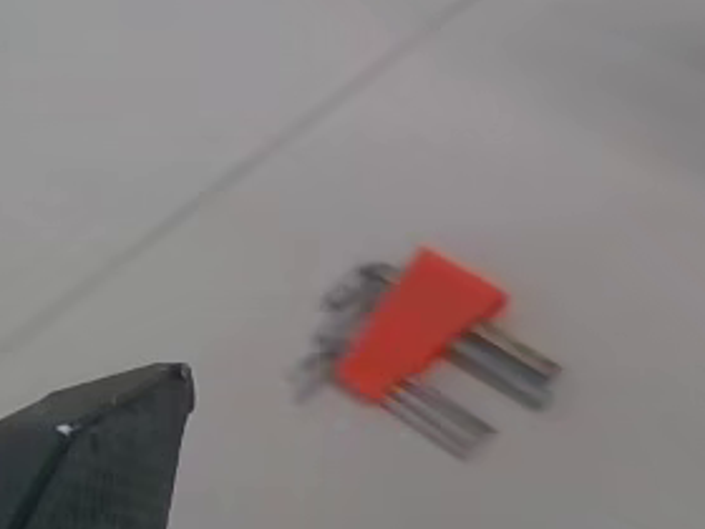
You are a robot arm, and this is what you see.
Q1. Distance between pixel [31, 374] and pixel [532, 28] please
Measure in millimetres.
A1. 212 millimetres

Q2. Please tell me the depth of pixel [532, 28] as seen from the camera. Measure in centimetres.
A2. 36.4 centimetres

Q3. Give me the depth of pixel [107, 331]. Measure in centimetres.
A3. 27.9 centimetres

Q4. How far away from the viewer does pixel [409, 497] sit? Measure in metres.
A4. 0.233 metres

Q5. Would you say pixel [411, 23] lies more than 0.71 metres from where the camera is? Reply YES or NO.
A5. NO

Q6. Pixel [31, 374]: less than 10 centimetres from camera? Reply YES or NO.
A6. NO

